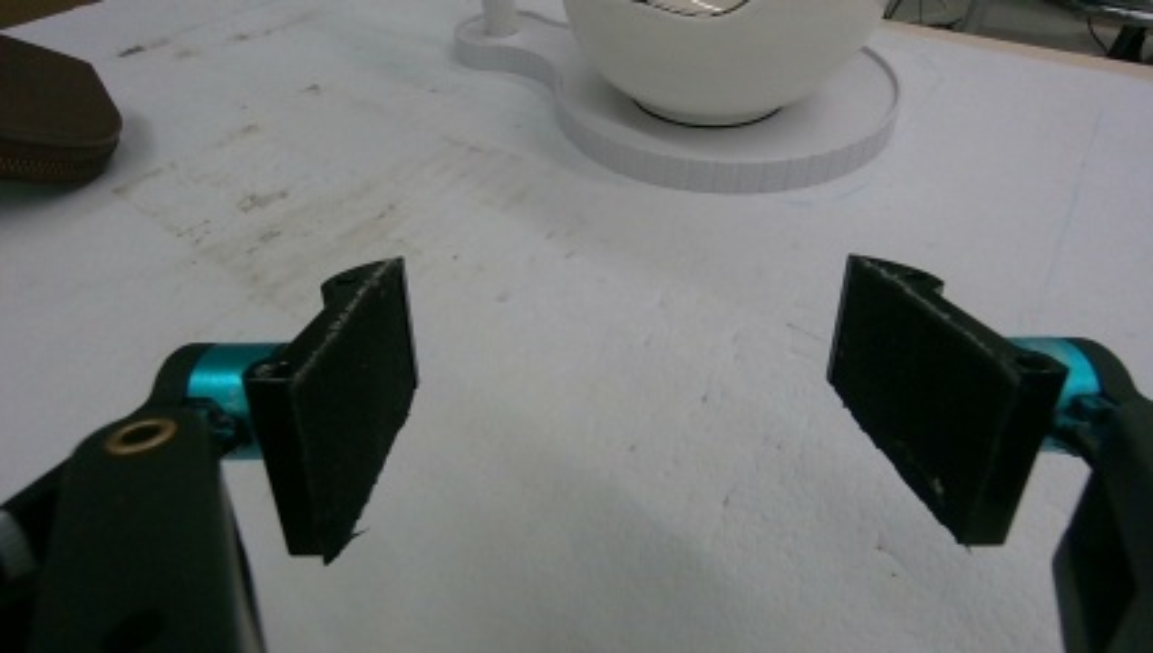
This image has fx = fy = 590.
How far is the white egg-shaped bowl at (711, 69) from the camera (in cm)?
23.6
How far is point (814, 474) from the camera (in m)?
0.157
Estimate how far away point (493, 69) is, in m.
0.346
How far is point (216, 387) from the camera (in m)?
0.078
